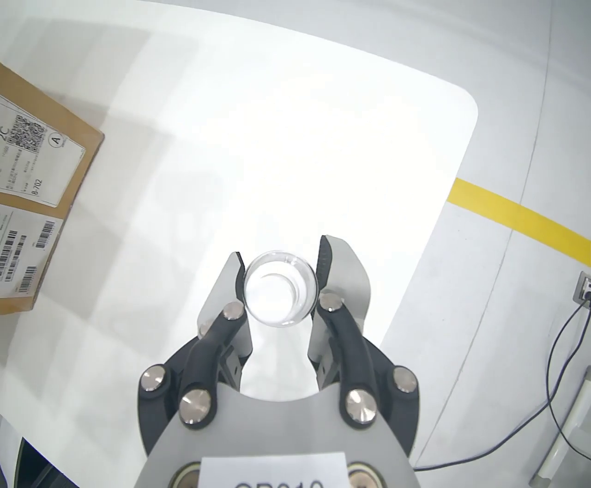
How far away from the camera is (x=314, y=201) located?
0.216m

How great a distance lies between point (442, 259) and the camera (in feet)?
2.326

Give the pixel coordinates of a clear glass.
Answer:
(280, 295)

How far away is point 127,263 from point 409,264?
0.285 meters

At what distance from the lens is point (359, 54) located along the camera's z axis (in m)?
0.226

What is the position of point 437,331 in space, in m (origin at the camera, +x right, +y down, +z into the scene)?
(0.466, 0.278, 0.683)

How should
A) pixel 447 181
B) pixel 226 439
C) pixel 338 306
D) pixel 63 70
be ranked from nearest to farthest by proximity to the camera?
pixel 226 439
pixel 338 306
pixel 447 181
pixel 63 70

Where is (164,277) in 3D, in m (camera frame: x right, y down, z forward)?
(-0.128, 0.036, 0.226)

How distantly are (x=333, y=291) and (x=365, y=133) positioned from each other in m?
0.189

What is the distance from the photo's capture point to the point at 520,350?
2.141 ft

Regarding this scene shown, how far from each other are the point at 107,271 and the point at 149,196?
0.304 ft

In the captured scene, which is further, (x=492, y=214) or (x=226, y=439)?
(x=492, y=214)

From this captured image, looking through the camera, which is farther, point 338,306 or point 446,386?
point 446,386

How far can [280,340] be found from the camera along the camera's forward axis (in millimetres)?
208

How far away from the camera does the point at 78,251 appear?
242 mm

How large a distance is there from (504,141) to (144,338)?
1199 millimetres

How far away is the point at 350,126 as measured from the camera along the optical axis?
219 mm

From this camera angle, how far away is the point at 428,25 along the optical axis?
2.808 ft
